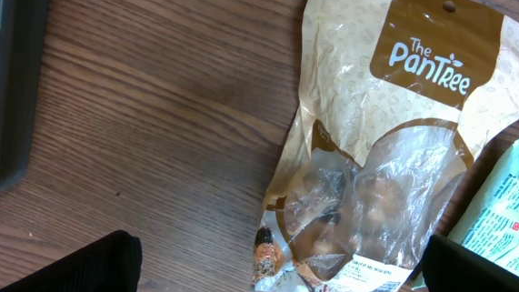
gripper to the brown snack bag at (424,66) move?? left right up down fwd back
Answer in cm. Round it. Right 8 cm, up 4 cm, forward 9 cm
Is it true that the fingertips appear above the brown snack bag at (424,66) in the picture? No
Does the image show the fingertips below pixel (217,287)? No
